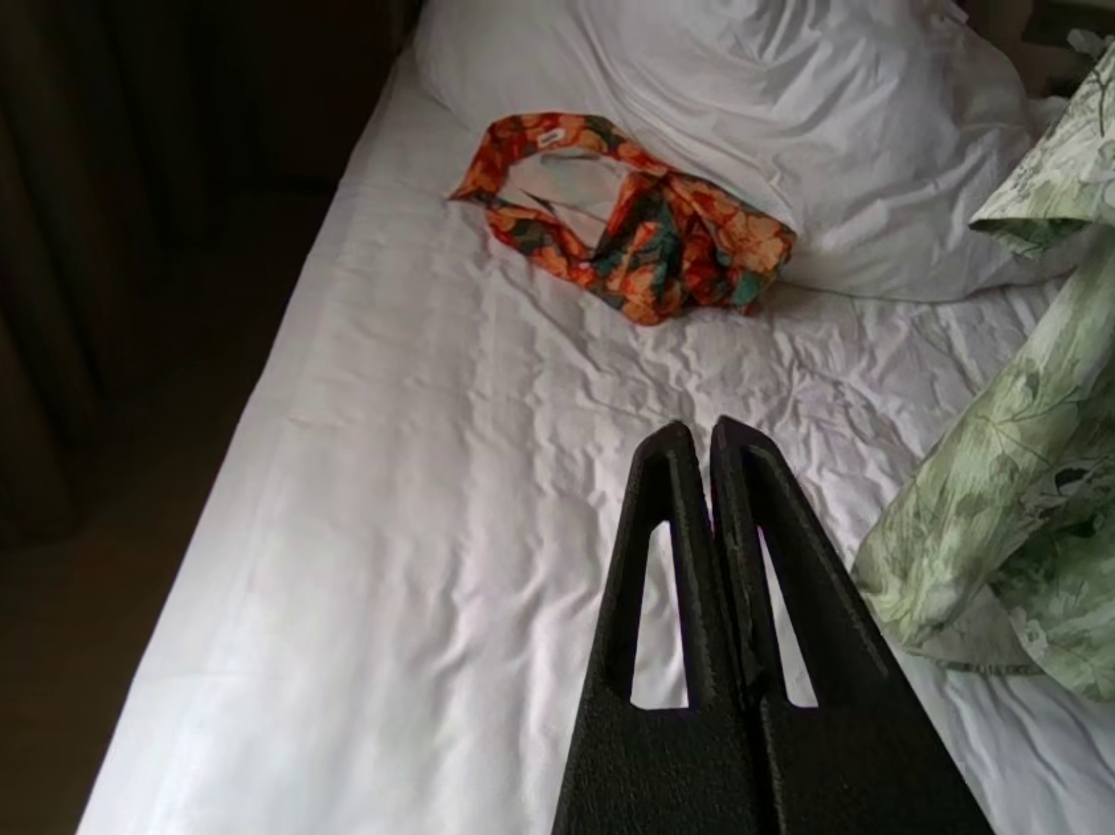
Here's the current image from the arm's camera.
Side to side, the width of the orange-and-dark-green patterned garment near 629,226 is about 18.8 cm.
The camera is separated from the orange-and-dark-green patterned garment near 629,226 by 104.7 cm.
